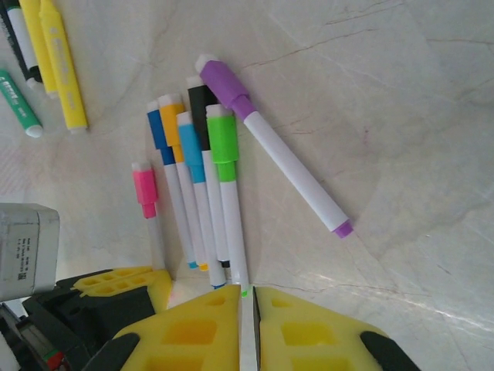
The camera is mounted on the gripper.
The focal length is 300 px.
Reading the picture downward from its upper edge, which comes last, the green pen seen at (29,123) or the yellow pen seen at (55,39)? -> The green pen
If the camera photo were rotated 360 degrees, which side of the green pen seen at (29,123) would the pink cap seen at (143,174) appear on: right or left? -> Right
Is the yellow pen seen at (55,39) the wrong answer to 'which is more to the left in this image, the yellow pen seen at (55,39) or the pink cap seen at (143,174)?' -> No
If the photo is revealed on screen with an upward wipe, which of the yellow pen seen at (55,39) or the green pen seen at (29,123) shows up first? -> The green pen
